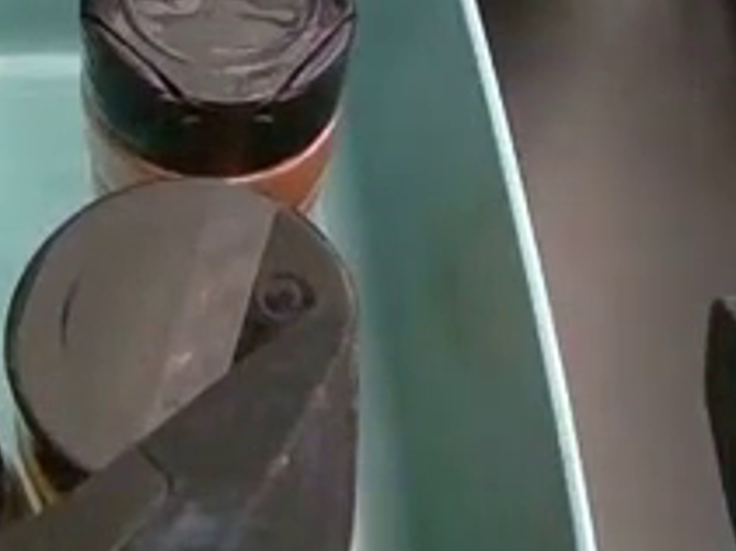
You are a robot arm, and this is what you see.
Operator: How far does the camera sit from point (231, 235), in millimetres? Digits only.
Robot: 155
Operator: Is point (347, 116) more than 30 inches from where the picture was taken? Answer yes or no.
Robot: No
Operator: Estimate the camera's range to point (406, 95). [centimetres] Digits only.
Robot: 26.0
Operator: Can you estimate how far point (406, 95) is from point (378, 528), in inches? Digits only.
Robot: 3.8
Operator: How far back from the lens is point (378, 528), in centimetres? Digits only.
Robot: 24.9
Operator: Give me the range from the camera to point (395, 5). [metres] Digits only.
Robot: 0.263
